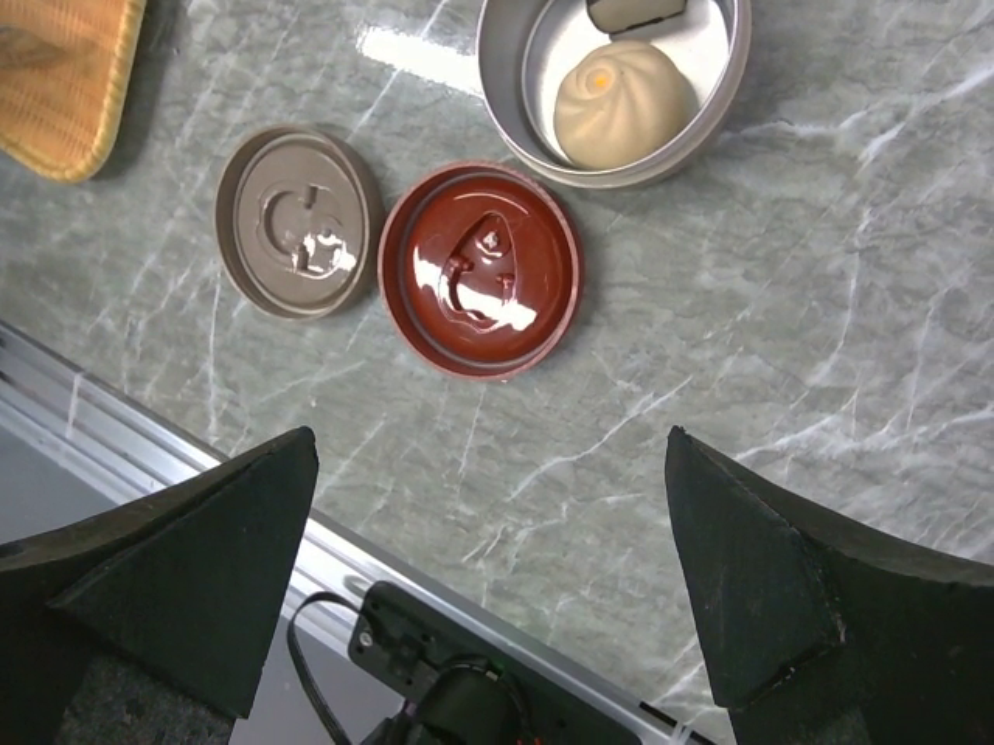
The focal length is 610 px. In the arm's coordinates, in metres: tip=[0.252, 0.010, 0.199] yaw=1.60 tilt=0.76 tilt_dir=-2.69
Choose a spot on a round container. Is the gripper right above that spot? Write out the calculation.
Round container: pixel (530, 42)
Spot straight below the gripper: (632, 340)
Gap right in the image ≈ -0.053 m
Gap up in the image ≈ 0.149 m
Image right, in the arm's axes = (cos(yaw), sin(yaw)) = (cos(1.60), sin(1.60)) = (-0.029, 1.000)
Image up, in the arm's axes = (-sin(yaw), cos(yaw)) = (-1.000, -0.029)
Move = gap right × image right + gap up × image up = -0.053 × (-0.029, 1.000) + 0.149 × (-1.000, -0.029) = (-0.147, -0.057) m
Goal = tip + move = (0.252, 0.010) + (-0.147, -0.057) = (0.105, -0.047) m
Distance to move = √((-0.147)² + (-0.057)²) = 0.158 m
Lined up (within 0.02 m)? 0.158 ≥ 0.02, so no
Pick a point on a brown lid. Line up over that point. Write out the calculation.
Brown lid: pixel (482, 259)
Spot straight below the gripper: (632, 340)
Gap right in the image ≈ -0.084 m
Gap up in the image ≈ 0.041 m
Image right, in the arm's axes = (cos(yaw), sin(yaw)) = (cos(1.60), sin(1.60)) = (-0.029, 1.000)
Image up, in the arm's axes = (-sin(yaw), cos(yaw)) = (-1.000, -0.029)
Move = gap right × image right + gap up × image up = -0.084 × (-0.029, 1.000) + 0.041 × (-1.000, -0.029) = (-0.039, -0.085) m
Goal = tip + move = (0.252, 0.010) + (-0.039, -0.085) = (0.213, -0.075) m
Distance to move = √((-0.039)² + (-0.085)²) = 0.094 m
Lined up before moving (within 0.02 m)? 0.094 ≥ 0.02, so no
